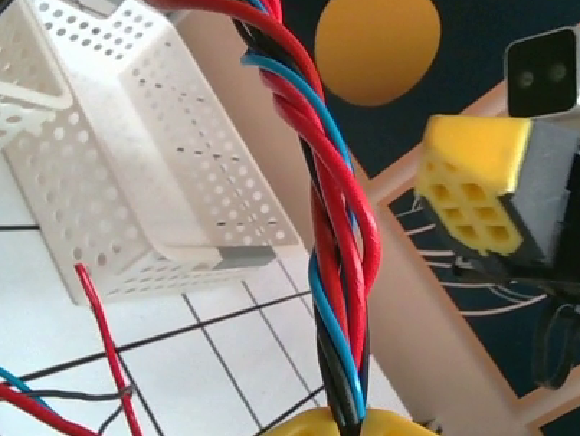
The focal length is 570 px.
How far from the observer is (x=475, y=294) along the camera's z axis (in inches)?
28.68

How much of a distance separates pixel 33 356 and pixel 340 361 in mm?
300

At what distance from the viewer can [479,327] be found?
2.386ft

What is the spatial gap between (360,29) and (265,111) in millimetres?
179

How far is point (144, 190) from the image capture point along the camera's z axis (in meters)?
0.529

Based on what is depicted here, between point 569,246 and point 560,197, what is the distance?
0.070ft

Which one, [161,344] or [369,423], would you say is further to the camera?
[161,344]

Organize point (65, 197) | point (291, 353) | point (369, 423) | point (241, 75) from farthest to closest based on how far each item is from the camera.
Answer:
point (241, 75) → point (291, 353) → point (65, 197) → point (369, 423)

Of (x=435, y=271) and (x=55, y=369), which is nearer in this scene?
(x=55, y=369)

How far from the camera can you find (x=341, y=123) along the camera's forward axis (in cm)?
80.4

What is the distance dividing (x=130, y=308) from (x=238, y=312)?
0.131 meters

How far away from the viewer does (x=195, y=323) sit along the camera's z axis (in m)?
0.473

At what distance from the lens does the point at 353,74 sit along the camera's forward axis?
2.613 ft

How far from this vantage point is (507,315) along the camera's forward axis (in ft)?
2.335

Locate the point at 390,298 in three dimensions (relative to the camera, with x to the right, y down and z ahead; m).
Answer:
(0.139, 0.111, 0.774)

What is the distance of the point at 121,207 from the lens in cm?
35.8

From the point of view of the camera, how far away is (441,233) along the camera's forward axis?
259mm

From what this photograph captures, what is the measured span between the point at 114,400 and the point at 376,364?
420mm

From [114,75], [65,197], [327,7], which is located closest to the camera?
[65,197]

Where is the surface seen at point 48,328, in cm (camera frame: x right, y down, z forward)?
(-14.6, 6.8, 35.6)

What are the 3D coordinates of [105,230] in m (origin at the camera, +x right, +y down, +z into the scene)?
(-0.115, 0.008, 0.368)

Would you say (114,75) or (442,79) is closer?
(114,75)

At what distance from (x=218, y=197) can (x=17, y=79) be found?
0.219 m
